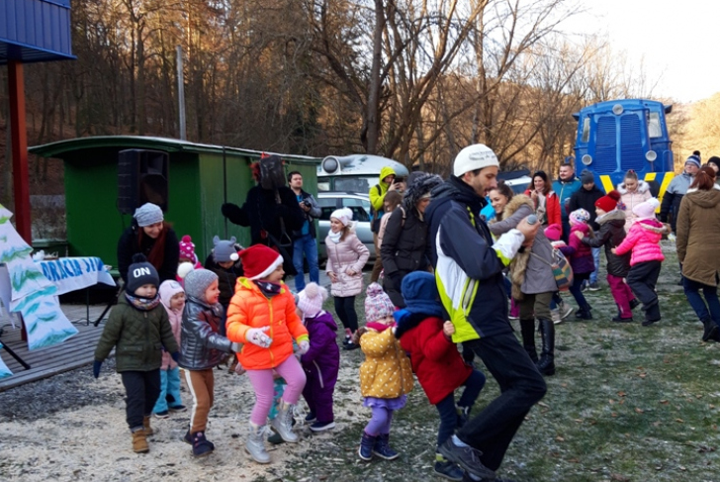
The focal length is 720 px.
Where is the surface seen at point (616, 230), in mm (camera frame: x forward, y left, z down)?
(8964, -3187, -135)

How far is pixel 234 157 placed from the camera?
44.5 ft

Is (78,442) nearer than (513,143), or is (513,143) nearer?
(78,442)

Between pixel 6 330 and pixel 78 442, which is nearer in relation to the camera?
pixel 78 442

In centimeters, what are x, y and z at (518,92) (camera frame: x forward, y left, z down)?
(2738, -603, -564)

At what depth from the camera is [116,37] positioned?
29.2 m

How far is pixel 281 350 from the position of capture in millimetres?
4851

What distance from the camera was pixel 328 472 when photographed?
469 cm

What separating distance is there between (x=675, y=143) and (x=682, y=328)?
5152 cm

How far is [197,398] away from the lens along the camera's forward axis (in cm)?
498

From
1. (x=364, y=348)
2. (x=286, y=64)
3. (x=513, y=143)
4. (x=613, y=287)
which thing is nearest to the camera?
(x=364, y=348)

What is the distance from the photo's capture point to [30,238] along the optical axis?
9.12 meters

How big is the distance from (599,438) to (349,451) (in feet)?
5.89

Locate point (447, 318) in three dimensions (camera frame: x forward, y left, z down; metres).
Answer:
(4.41, -0.53, 0.47)

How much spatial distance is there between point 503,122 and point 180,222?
17.9m

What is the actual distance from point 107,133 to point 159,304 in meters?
26.5

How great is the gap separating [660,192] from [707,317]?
8.59m

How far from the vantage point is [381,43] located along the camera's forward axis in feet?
72.2

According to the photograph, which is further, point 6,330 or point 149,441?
point 6,330

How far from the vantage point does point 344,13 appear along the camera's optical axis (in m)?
21.8

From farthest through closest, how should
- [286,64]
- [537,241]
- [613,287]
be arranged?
[286,64], [613,287], [537,241]

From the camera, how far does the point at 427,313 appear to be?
4.40 m

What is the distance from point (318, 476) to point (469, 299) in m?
1.60
